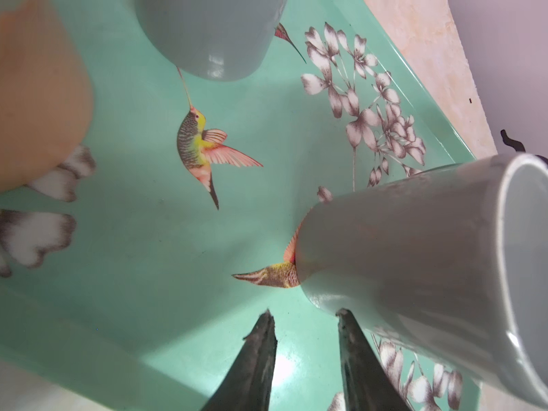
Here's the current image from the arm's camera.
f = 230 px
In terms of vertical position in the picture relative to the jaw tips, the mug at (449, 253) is further up.
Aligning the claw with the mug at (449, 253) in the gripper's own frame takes 46 mm right and 41 mm up.
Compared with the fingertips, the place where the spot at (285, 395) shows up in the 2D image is lower.
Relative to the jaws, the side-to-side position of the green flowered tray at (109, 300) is 91 mm left.
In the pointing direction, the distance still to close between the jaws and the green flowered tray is 16 mm.
